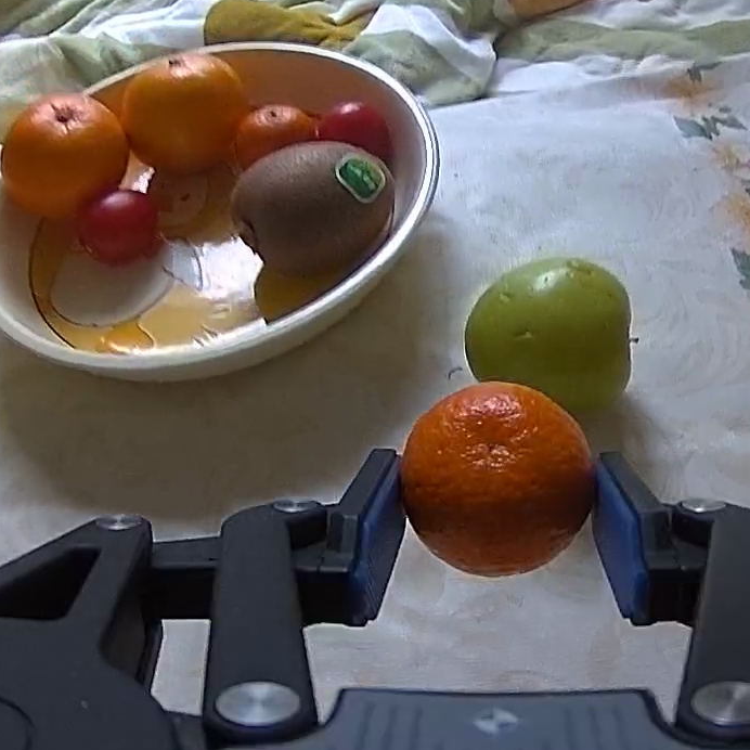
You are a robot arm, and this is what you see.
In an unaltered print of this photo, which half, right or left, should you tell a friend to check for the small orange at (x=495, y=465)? Right
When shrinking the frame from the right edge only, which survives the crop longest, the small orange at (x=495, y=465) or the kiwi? The kiwi
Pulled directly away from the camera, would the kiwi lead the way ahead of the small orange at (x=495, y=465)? Yes
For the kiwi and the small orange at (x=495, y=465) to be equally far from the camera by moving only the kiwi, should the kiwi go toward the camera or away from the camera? Toward the camera
